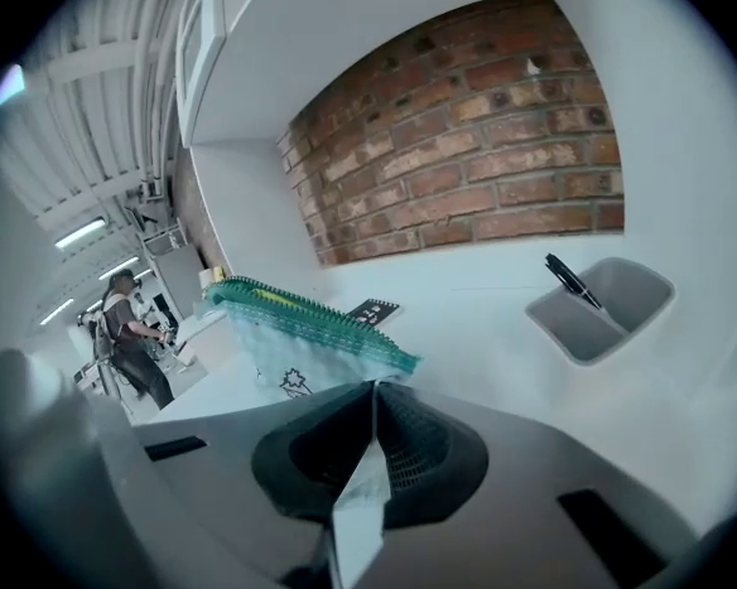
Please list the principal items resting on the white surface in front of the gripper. Pouch, grey container, pen, dark card-like item
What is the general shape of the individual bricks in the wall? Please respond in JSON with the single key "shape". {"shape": "rectangular"}
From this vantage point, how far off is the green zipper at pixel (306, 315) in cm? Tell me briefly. The depth is 11.8 centimetres.
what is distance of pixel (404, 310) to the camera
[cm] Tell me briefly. Pixel (404, 310) sits about 32.8 centimetres away.
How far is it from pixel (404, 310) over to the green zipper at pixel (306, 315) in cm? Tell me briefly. Best guess: 23.5 centimetres.
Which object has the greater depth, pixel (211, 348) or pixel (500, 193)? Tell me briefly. Probably pixel (211, 348).
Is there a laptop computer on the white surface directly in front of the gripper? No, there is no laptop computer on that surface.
